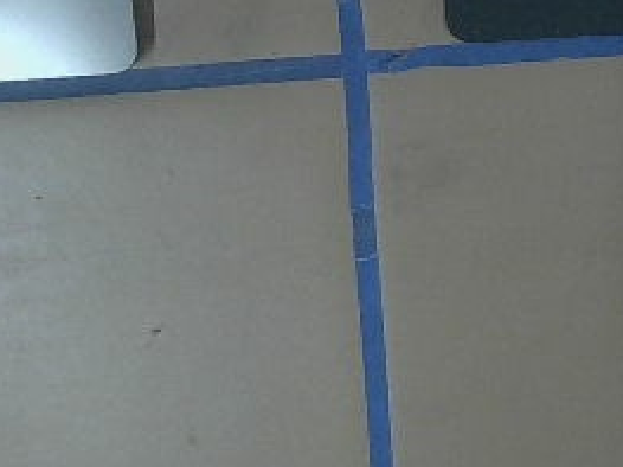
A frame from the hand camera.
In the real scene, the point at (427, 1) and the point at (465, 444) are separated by 0.199 m, point to point.
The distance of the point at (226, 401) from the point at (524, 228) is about 0.153 m.
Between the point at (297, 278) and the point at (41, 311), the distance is 0.112 m.
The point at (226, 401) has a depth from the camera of 0.499 m.
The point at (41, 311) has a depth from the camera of 0.491 m.
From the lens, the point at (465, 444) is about 0.501 m away.
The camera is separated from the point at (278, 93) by 0.464 m.
